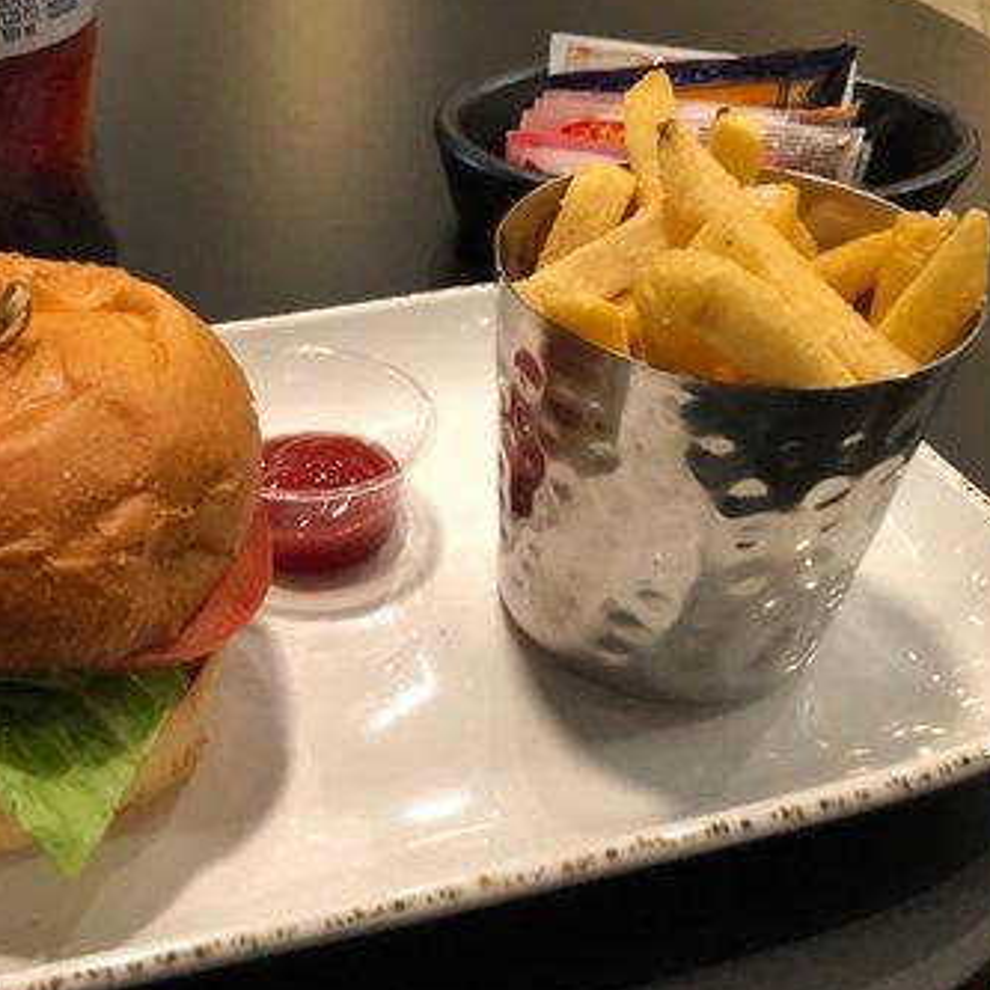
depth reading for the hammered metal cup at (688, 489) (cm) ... 44.8
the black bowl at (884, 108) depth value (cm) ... 63.8
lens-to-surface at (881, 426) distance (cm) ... 43.3
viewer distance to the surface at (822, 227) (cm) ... 48.6
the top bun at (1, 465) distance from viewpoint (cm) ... 42.4
